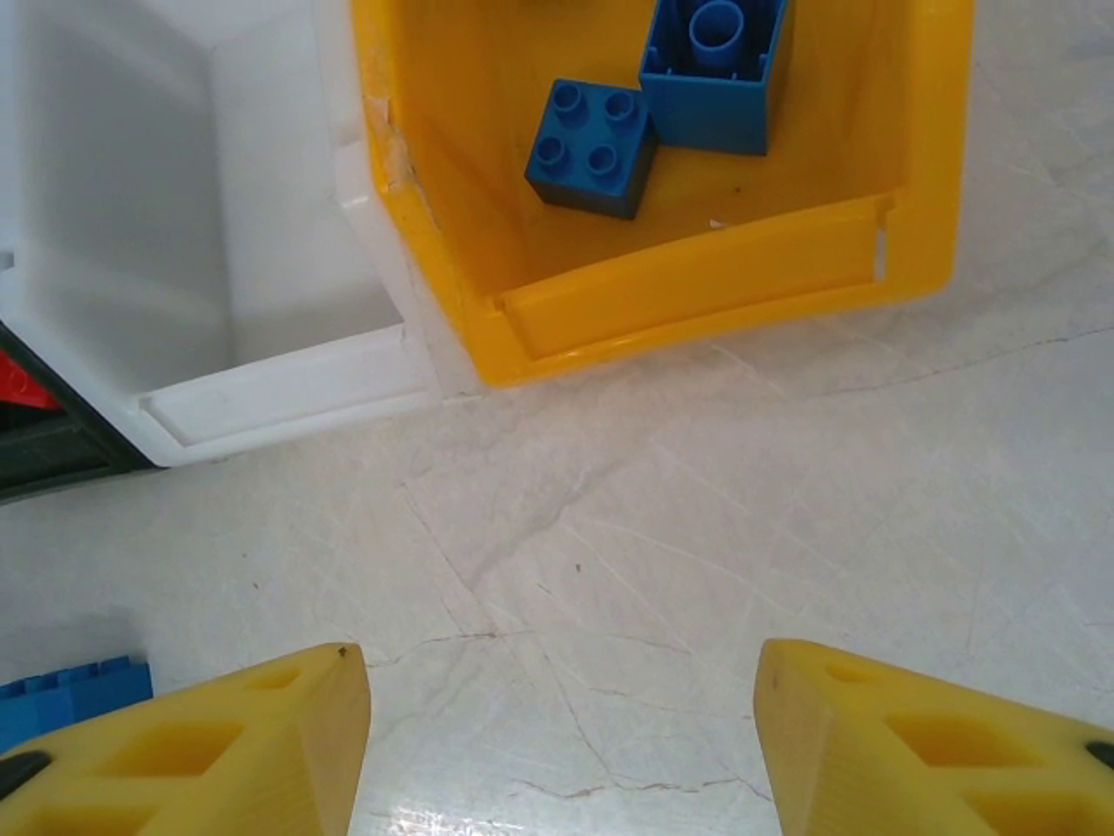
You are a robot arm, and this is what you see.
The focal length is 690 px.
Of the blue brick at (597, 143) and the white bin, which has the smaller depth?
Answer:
It's the blue brick.
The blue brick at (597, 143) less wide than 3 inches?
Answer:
yes
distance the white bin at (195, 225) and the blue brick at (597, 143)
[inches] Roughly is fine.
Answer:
Just about 6 inches.
